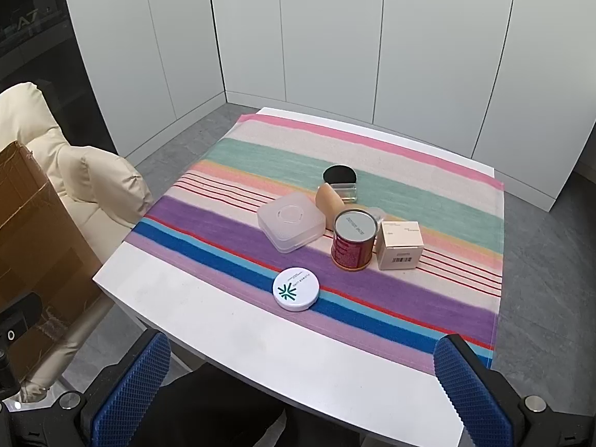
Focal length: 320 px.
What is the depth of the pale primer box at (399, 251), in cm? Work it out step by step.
True size ≈ 6.2 cm
Edges: (398, 269), (401, 221)
Size in pixels = √((401 - 398)² + (269 - 221)²) = 48 px
Distance = focal length × true size / size in pixels = 320 × 6.2 / 48 = 41.3 cm
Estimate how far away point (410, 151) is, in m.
0.588
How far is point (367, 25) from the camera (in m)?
1.014
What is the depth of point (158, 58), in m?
1.185
